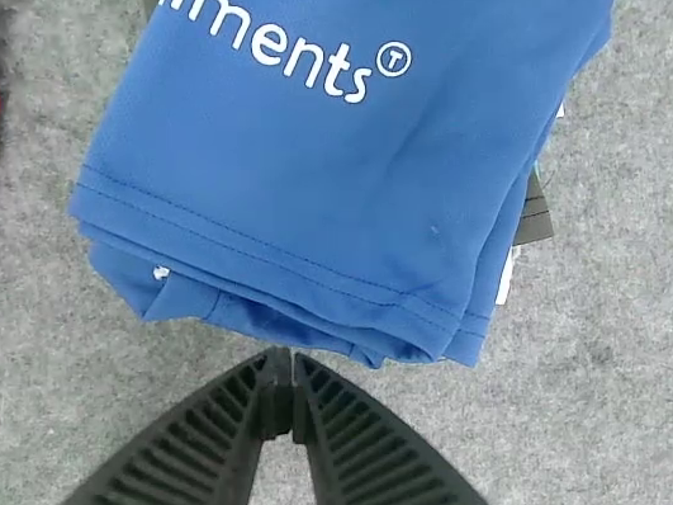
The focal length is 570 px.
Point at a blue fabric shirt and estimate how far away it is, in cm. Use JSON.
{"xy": [320, 138], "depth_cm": 20.6}
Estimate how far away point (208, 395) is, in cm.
11.4
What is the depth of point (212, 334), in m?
0.276
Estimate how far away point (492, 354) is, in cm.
30.8
